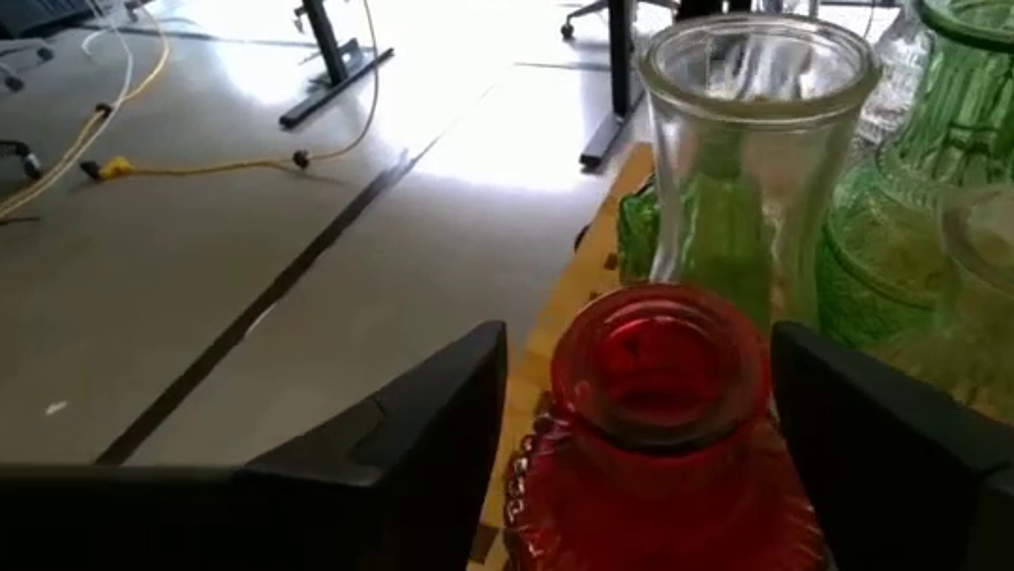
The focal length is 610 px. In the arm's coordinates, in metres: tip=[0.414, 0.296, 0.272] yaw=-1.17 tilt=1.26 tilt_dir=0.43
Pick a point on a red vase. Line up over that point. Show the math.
Red vase: pixel (660, 402)
Going straight down, the gripper lands at: (636, 345)
Offset right in the image ≈ 0.003 m
Offset up in the image ≈ -0.019 m
Image right, in the arm's axes = (cos(yaw), sin(yaw)) = (cos(-1.17), sin(-1.17)) = (0.390, -0.921)
Image up, in the arm's axes = (-sin(yaw), cos(yaw)) = (0.921, 0.390)
Move = offset right × image right + offset up × image up = 0.003 × (0.390, -0.921) + (-0.019) × (0.921, 0.390) = (-0.016, -0.010) m
New position = tip + move = (0.414, 0.296) + (-0.016, -0.010) = (0.398, 0.286) m
Distance to move = √((-0.016)² + (-0.010)²) = 0.019 m
Already lined up (within 0.02 m)? 0.019 < 0.02, so yes
